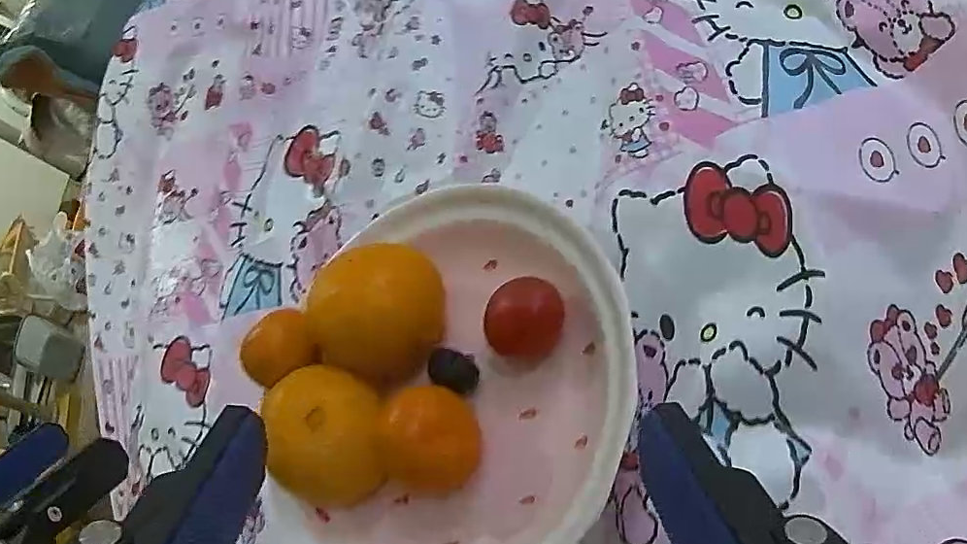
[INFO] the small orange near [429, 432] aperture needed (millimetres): 41
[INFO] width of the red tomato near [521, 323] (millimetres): 31
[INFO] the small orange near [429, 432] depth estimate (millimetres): 225
